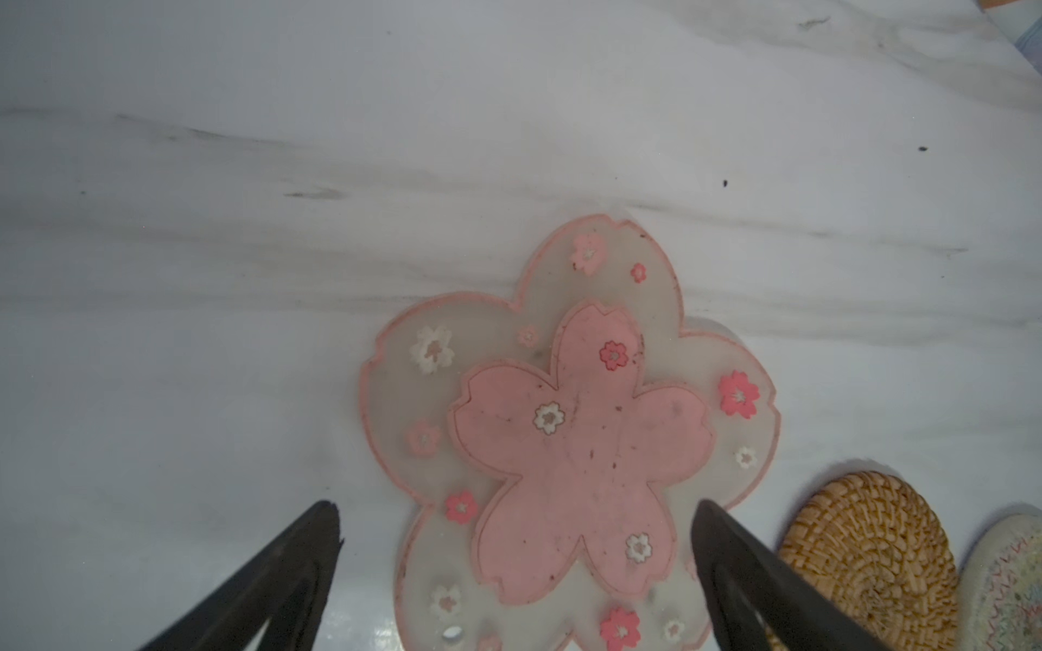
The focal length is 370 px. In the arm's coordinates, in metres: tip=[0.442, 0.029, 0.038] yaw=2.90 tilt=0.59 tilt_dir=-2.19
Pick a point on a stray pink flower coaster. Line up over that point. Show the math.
Stray pink flower coaster: at (559, 419)
Where the gripper would land: (491, 486)
Gap right in the image ≈ 0.025 m
Gap up in the image ≈ 0.021 m
Image right, in the arm's axes = (cos(yaw), sin(yaw)) = (cos(2.90), sin(2.90)) = (-0.971, 0.239)
Image up, in the arm's axes = (-sin(yaw), cos(yaw)) = (-0.239, -0.971)
Move = gap right × image right + gap up × image up = 0.025 × (-0.971, 0.239) + 0.021 × (-0.239, -0.971) = (-0.029, -0.014) m
New position = tip + move = (0.442, 0.029) + (-0.029, -0.014) = (0.413, 0.015) m
Distance to move = √((-0.029)² + (-0.014)²) = 0.032 m
Lined up to begin with (within 0.02 m)? 0.032 ≥ 0.02, so no
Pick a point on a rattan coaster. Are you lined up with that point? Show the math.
Rattan coaster: at (866, 541)
Where the gripper would land: (491, 486)
Gap right in the image ≈ 0.163 m
Gap up in the image ≈ -0.035 m
Image right, in the arm's axes = (cos(yaw), sin(yaw)) = (cos(2.90), sin(2.90)) = (-0.971, 0.239)
Image up, in the arm's axes = (-sin(yaw), cos(yaw)) = (-0.239, -0.971)
Move = gap right × image right + gap up × image up = 0.163 × (-0.971, 0.239) + (-0.035) × (-0.239, -0.971) = (-0.150, 0.073) m
New position = tip + move = (0.442, 0.029) + (-0.150, 0.073) = (0.292, 0.102) m
Distance to move = √((-0.150)² + 0.073²) = 0.167 m
Lined up (within 0.02 m)? 0.167 ≥ 0.02, so no
